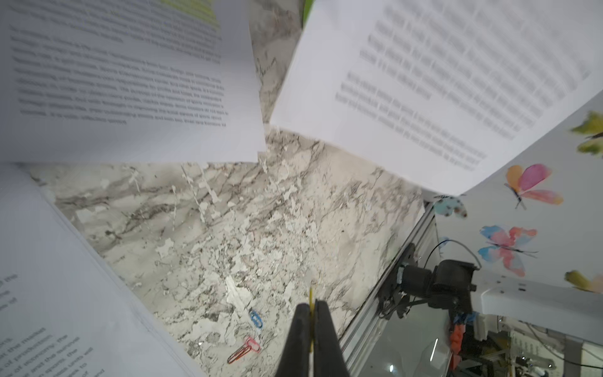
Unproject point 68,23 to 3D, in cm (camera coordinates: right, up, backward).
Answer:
(-17.8, 12.0, -16.0)

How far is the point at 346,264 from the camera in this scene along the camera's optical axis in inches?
15.54

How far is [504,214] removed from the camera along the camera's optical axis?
0.590 m

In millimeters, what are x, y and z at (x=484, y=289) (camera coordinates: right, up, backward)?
(319, -161, -373)

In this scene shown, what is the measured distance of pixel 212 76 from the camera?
0.760 ft

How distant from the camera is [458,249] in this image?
27.81 inches

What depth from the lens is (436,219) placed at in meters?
0.725

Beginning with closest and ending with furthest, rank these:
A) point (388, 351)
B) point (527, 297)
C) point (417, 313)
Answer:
1. point (527, 297)
2. point (388, 351)
3. point (417, 313)

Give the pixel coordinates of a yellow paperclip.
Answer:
(311,296)

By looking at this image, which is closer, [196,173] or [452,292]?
[196,173]

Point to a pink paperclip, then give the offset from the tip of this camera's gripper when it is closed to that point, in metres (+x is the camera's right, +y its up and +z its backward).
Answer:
(244,350), offset (-0.072, -0.126, -0.156)

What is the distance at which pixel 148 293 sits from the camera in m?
0.190

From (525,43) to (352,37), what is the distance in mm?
88

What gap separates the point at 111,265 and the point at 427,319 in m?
0.819

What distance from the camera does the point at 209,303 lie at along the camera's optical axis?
226 millimetres

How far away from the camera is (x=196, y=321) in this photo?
217 millimetres

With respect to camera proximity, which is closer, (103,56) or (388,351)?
(103,56)

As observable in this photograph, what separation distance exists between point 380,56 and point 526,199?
0.688m

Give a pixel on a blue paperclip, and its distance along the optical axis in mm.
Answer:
(256,319), 264 mm
